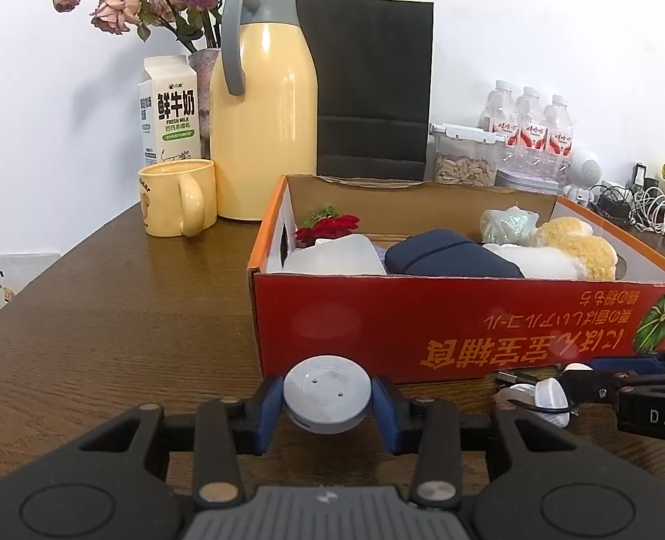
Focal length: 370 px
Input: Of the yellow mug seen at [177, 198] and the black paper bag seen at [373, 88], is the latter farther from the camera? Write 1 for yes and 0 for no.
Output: 1
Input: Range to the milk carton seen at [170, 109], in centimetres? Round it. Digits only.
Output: 47
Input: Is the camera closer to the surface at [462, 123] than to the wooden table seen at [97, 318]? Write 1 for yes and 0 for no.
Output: 0
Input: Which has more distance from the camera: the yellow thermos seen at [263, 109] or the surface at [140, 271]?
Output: yellow thermos seen at [263, 109]
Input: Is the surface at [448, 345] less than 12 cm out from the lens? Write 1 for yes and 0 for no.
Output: 0
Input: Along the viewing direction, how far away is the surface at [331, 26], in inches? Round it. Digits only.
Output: 19
